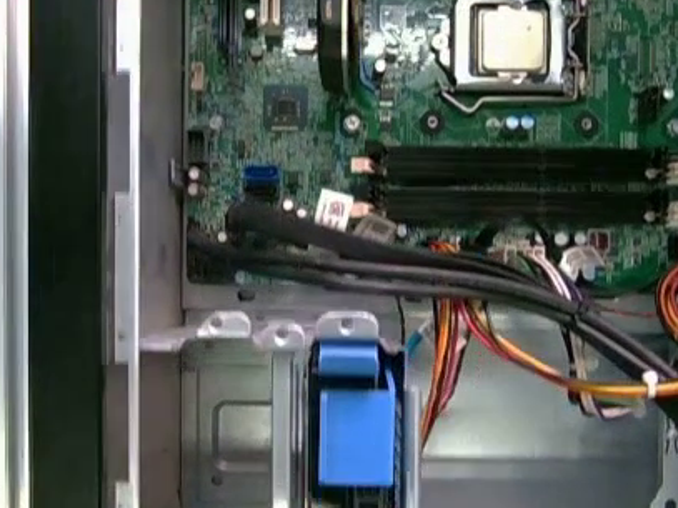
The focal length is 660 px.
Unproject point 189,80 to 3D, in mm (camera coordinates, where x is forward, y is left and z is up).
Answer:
(331, 74, 85)

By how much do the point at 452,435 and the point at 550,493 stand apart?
2.35 inches

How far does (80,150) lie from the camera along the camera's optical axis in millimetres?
169

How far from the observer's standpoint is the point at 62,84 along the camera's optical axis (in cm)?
17.0

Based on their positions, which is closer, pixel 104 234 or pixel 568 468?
pixel 104 234

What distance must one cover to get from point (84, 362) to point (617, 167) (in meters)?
0.264

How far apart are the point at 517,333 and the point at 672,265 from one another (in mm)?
81

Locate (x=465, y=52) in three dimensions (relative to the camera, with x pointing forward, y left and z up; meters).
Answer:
(0.329, -0.061, 0.096)

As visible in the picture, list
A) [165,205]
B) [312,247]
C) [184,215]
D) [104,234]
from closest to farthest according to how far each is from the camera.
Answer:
[104,234], [312,247], [165,205], [184,215]

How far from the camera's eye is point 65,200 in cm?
16.8

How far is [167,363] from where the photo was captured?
1.005 feet

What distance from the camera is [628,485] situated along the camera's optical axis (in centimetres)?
33.4

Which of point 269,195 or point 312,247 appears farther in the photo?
point 269,195

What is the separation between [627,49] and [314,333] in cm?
24.4

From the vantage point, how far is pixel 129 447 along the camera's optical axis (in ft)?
0.557

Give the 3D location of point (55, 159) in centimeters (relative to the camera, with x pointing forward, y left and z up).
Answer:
(16.8, 7.2, 2.4)

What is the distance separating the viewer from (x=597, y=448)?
1.099 ft

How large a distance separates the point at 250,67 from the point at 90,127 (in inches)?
6.85

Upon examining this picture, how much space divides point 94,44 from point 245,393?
206 mm

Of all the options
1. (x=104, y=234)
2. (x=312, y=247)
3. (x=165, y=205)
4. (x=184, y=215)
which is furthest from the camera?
(x=184, y=215)

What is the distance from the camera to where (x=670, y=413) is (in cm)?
24.5

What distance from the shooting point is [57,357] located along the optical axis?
164 mm
